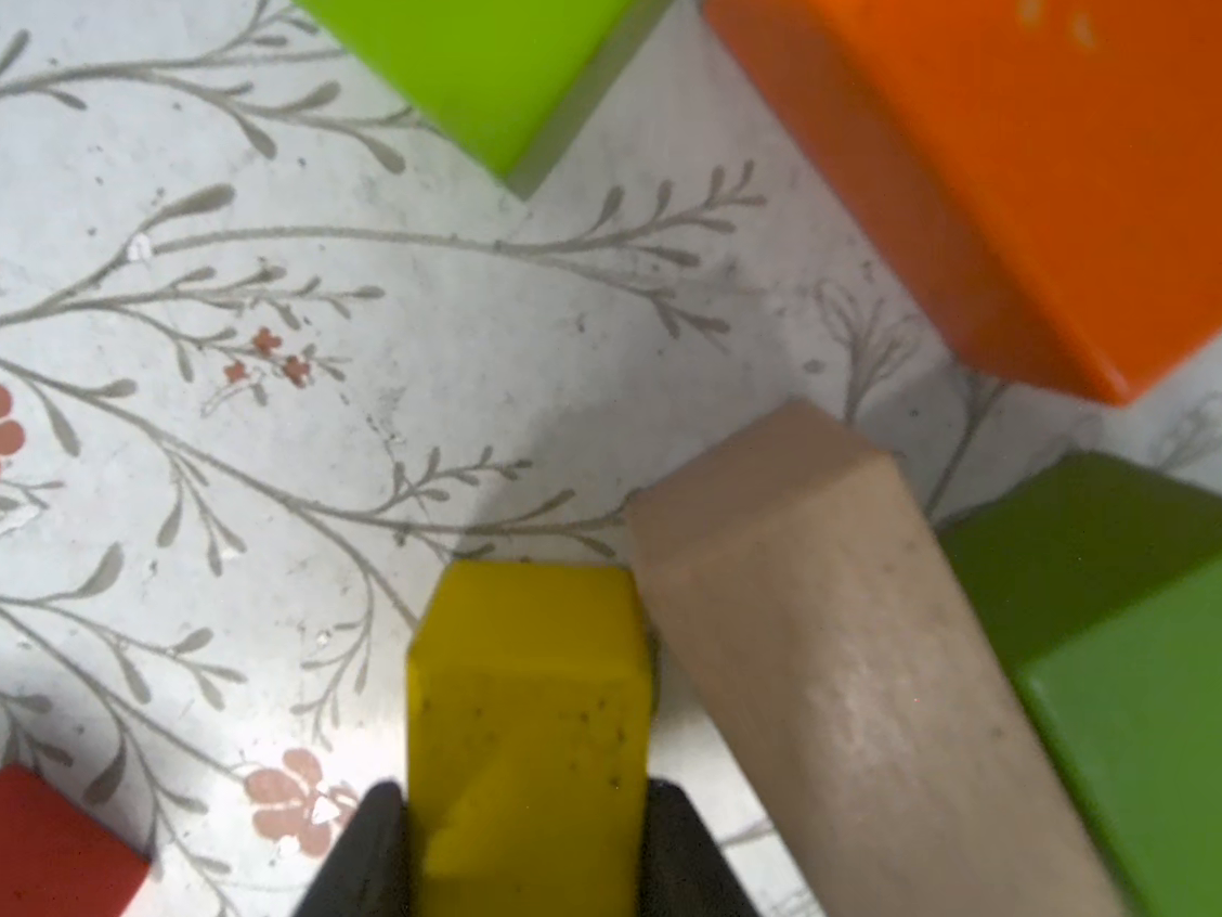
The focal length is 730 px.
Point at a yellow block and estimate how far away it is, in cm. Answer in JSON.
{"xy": [532, 653], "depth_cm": 8.2}
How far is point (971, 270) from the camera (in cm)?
8.0
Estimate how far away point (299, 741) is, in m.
0.118
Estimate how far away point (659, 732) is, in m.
0.113
